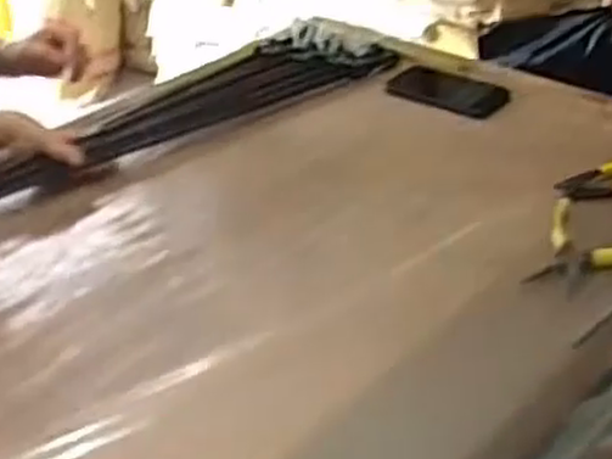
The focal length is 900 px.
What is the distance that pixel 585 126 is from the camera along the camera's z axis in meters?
1.081

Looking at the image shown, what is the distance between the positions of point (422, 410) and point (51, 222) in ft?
1.641

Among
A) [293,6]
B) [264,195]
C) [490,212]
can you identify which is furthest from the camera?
[293,6]

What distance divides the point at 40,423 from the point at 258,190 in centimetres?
40.2

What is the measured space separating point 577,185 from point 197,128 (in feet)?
1.667

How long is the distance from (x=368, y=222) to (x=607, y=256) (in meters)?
0.282

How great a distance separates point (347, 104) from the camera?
1.223m

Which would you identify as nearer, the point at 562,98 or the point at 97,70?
the point at 562,98

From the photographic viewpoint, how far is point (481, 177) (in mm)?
1074

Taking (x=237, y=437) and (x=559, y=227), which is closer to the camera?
(x=237, y=437)

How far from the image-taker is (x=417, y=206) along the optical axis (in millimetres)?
1031

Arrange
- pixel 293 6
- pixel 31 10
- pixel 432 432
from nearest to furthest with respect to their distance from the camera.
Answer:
pixel 432 432
pixel 293 6
pixel 31 10

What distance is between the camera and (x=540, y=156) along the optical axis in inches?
42.26

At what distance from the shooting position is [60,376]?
83.6 cm

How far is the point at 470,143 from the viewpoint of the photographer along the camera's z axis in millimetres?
1133

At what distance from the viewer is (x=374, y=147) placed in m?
1.159

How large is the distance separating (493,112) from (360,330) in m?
0.457

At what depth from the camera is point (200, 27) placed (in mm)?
2546

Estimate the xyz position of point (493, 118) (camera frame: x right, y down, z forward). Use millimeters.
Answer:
(244, -144, 1148)

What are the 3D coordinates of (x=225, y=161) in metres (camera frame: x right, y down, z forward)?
(-0.101, -0.086, 1.142)

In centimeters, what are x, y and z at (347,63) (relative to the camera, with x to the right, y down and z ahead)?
(5.9, -23.5, 126.6)

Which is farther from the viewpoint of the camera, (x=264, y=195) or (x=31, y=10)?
(x=31, y=10)

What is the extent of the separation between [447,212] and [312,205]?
0.164 m
